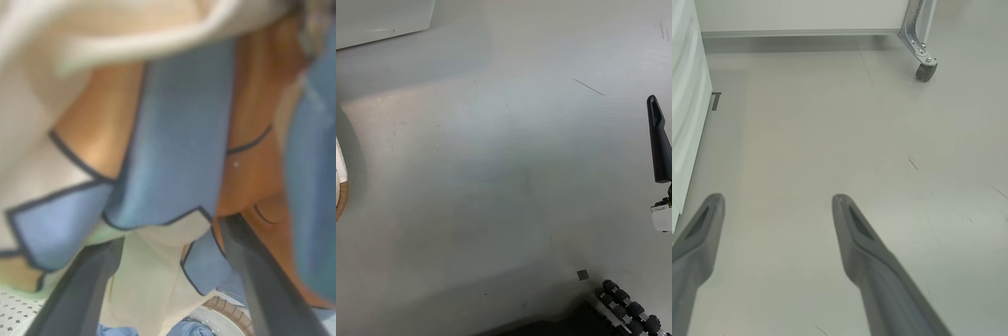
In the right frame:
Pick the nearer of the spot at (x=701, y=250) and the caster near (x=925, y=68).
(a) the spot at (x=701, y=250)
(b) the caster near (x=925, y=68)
a

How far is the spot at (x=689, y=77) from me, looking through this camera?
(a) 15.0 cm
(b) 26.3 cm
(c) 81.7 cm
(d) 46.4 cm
d

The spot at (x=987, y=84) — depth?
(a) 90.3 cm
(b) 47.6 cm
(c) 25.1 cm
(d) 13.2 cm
a

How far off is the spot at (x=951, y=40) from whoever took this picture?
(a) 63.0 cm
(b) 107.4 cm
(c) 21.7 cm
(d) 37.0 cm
b

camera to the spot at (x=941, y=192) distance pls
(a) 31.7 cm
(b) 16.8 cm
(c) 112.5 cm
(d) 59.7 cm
d

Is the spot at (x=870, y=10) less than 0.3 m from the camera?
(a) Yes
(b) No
b

